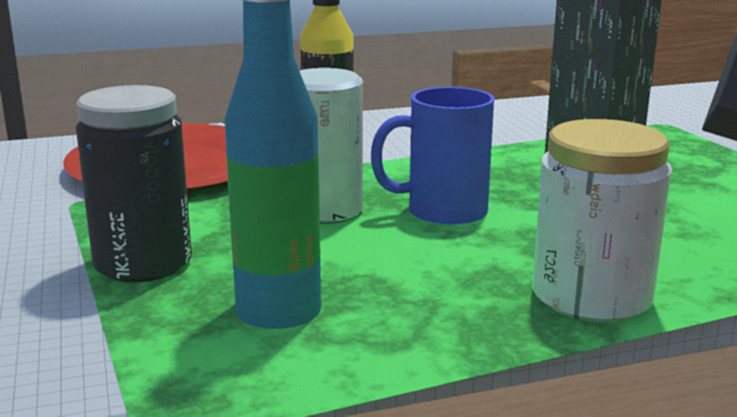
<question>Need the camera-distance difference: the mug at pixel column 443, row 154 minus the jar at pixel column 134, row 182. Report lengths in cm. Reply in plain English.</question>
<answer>11.6 centimetres more distance.</answer>
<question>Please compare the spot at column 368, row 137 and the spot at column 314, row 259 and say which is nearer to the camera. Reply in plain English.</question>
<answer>The spot at column 314, row 259 is nearer the lens.</answer>
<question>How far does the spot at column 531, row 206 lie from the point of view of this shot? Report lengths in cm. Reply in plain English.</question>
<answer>It's roughly 81.3 centimetres from the lens.</answer>
